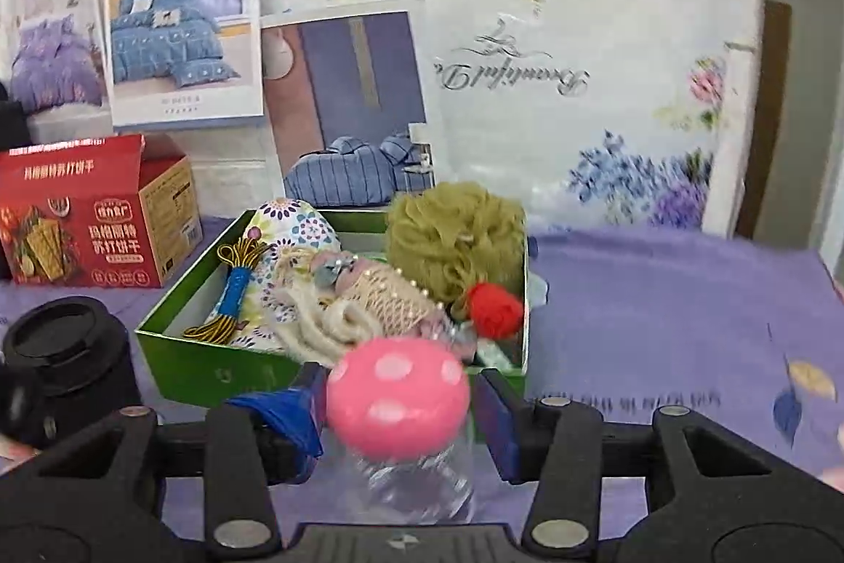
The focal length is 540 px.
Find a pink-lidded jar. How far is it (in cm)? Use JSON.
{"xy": [398, 394], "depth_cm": 21.8}
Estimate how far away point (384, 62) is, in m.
0.491
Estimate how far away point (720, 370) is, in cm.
37.4
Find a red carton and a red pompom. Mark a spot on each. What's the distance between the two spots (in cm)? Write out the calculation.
Red carton: at (103, 211), depth ≈ 49.2 cm
Red pompom: at (495, 313), depth ≈ 35.4 cm
Gap in the image plane ≈ 37.5 cm
Depth gap = 49.2 - 35.4 = 13.8 cm
Distance = √(gap in the image plane² + depth gap²) = √(37.5² + 13.8²) = 40.0 cm
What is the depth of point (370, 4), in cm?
45.8
